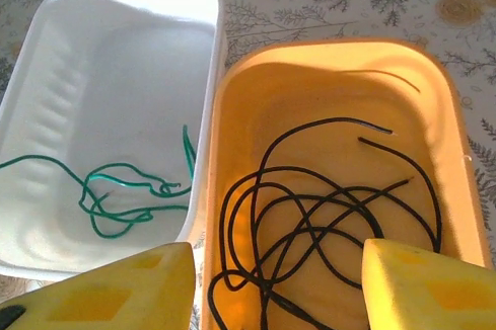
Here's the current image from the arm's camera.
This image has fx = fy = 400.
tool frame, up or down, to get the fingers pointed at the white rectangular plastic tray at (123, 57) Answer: down
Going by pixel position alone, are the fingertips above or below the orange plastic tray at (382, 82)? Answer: below
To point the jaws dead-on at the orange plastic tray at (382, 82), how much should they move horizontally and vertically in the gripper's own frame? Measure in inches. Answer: 3.5 to the right and 1.7 down
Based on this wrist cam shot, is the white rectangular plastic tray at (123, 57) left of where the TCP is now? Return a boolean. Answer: true
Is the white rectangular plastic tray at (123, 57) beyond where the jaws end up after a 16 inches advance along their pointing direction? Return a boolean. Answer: false
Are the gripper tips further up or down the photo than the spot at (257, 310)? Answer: up
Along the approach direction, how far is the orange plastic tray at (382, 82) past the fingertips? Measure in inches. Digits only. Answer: 8.9
